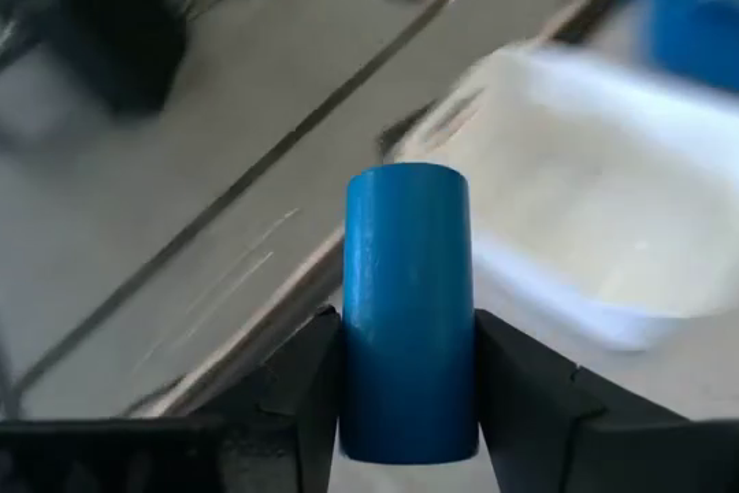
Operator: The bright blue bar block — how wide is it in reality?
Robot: 2.9 centimeters.
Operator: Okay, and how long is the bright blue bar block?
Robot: 6.2 centimeters.
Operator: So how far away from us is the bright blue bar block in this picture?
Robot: 9.1 centimeters.
